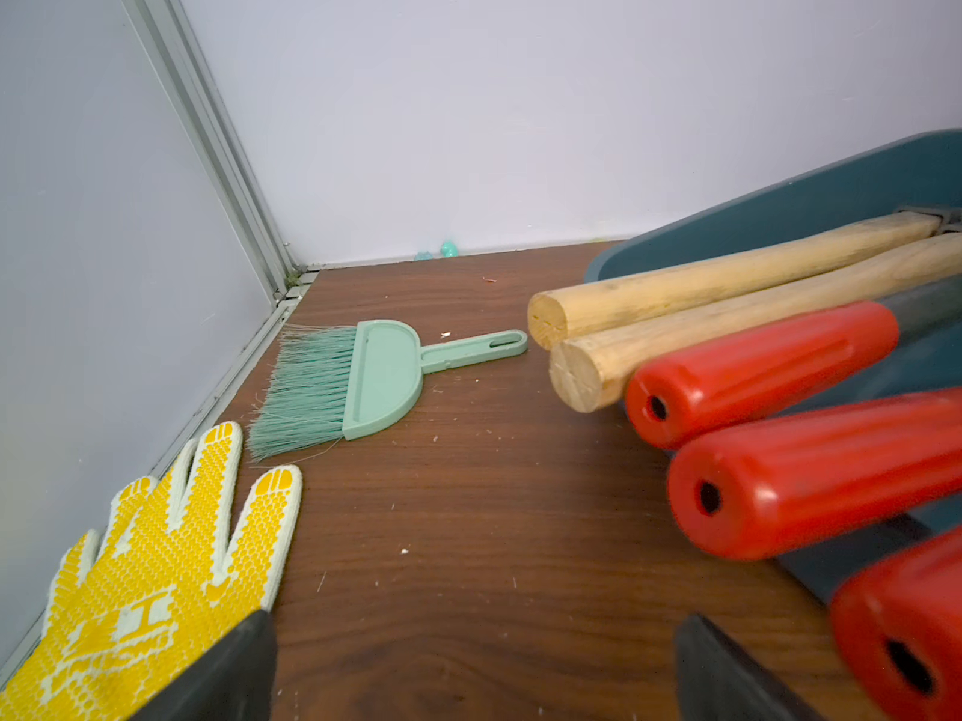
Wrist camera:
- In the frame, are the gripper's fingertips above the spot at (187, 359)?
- no
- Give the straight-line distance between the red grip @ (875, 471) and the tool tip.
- ~0.095 m
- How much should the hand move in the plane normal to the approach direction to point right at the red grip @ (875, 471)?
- right: 0.089 m, up: 0.034 m
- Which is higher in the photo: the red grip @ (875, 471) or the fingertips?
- the red grip @ (875, 471)
